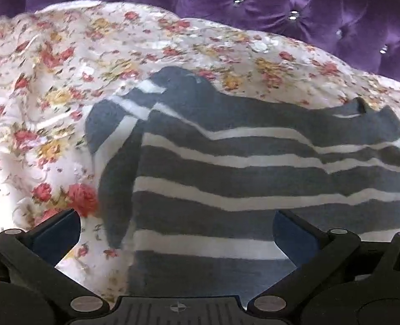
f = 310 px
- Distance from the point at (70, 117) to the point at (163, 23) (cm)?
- 25.4 centimetres
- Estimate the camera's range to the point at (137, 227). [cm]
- 17.5 centimetres
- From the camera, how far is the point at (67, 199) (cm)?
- 19.4 centimetres
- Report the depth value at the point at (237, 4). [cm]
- 44.2 centimetres
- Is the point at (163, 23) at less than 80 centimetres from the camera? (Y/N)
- Y
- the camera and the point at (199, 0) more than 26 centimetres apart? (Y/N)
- Y
